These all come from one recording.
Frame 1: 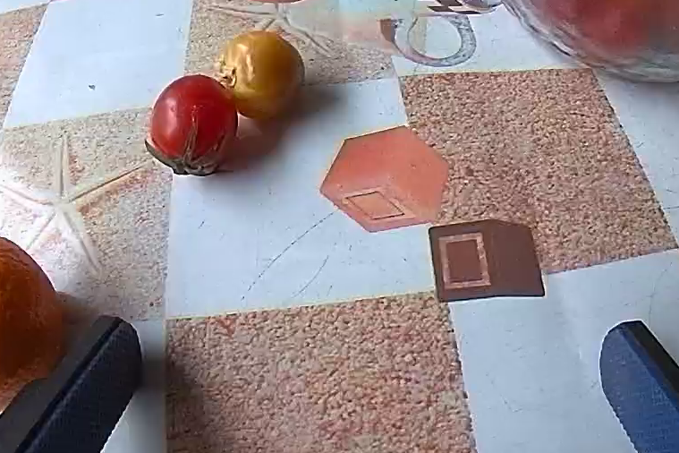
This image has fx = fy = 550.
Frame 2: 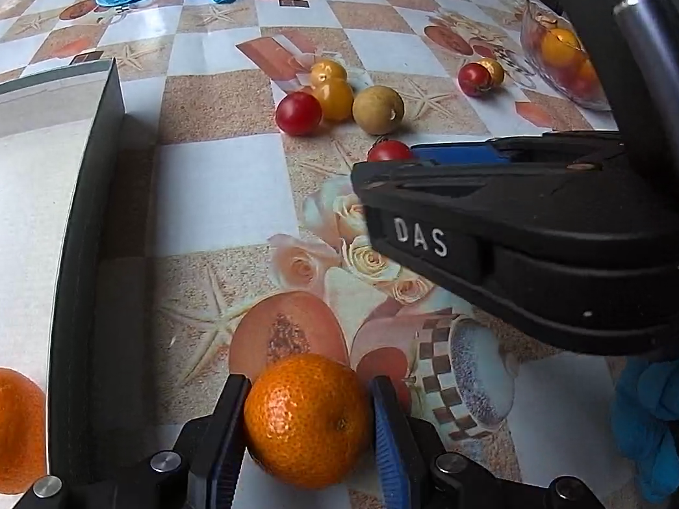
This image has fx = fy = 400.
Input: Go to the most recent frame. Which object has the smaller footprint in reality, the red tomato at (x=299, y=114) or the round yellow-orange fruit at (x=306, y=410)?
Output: the red tomato
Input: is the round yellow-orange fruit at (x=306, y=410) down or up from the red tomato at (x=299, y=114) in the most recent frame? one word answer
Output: down
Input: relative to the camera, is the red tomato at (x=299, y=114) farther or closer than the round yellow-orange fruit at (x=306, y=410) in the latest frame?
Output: farther
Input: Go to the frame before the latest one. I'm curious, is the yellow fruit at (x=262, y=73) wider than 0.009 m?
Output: yes
